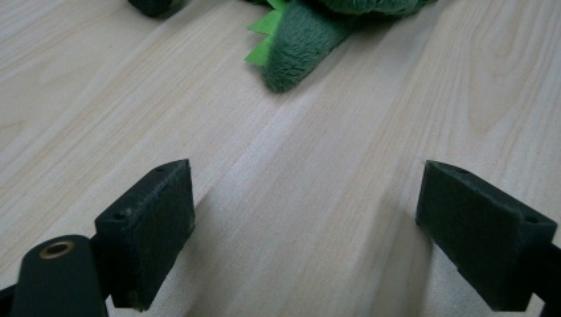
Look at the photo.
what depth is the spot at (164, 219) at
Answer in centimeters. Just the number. 7.2
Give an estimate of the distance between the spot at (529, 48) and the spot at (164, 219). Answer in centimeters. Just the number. 18.5
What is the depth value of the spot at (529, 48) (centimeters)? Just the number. 14.4
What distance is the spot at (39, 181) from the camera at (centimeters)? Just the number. 11.0
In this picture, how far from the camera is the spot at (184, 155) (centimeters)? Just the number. 11.6
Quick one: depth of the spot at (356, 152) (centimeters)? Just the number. 11.6
